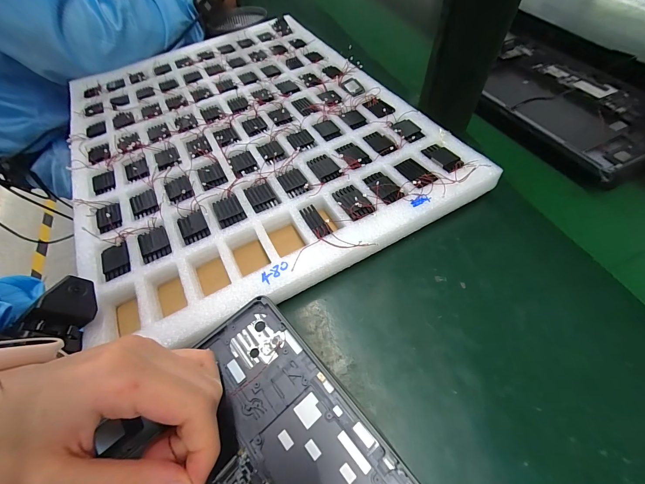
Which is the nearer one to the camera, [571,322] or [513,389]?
[513,389]

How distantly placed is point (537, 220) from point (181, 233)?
331mm

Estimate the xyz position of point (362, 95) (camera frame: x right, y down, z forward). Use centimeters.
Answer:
(5.0, -18.5, 36.0)

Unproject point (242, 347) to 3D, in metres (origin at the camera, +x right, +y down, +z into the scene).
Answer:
(-0.056, 0.073, 0.198)

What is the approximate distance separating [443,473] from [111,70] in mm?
622

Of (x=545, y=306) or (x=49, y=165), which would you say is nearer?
(x=545, y=306)

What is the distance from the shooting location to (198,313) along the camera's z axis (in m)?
0.211

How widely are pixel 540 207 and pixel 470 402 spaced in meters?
0.197

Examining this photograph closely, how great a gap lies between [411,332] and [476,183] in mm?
148

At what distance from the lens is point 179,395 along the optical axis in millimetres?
124

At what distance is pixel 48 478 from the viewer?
10.3 cm

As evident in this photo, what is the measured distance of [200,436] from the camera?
0.124 metres

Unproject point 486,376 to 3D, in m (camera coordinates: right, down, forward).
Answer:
(0.115, 0.095, 0.201)

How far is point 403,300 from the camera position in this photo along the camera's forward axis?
0.773 ft

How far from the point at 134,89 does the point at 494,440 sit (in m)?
0.569

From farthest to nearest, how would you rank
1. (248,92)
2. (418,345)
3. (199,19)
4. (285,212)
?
1. (199,19)
2. (248,92)
3. (285,212)
4. (418,345)

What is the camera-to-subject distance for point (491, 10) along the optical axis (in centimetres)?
24.4

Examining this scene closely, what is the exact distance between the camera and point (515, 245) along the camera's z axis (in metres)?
0.257

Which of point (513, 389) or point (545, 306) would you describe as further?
point (545, 306)

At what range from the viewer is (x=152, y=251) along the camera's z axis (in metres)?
0.252

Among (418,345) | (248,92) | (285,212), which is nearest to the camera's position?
(418,345)

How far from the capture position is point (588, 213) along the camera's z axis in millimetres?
277

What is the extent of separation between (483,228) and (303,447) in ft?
0.760
